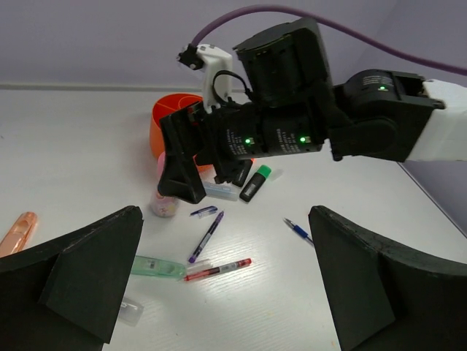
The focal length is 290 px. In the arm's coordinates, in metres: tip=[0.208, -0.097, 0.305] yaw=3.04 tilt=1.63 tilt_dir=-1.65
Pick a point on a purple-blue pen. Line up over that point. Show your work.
Purple-blue pen: at (216, 222)
Where the gripper would land: (164, 346)
Offset right in the image ≈ 0.058 m
Offset up in the image ≈ 0.195 m
Image right, in the arm's axes = (cos(yaw), sin(yaw)) = (cos(3.04), sin(3.04)) = (-0.995, 0.101)
Image up, in the arm's axes = (-sin(yaw), cos(yaw)) = (-0.101, -0.995)
Move = offset right × image right + offset up × image up = 0.058 × (-0.995, 0.101) + 0.195 × (-0.101, -0.995) = (-0.077, -0.188) m
Target = tip + move = (0.208, -0.097) + (-0.077, -0.188) = (0.131, -0.285) m
Distance to move = √((-0.077)² + (-0.188)²) = 0.203 m
Lined up to begin with (within 0.02 m)? 0.203 ≥ 0.02, so no
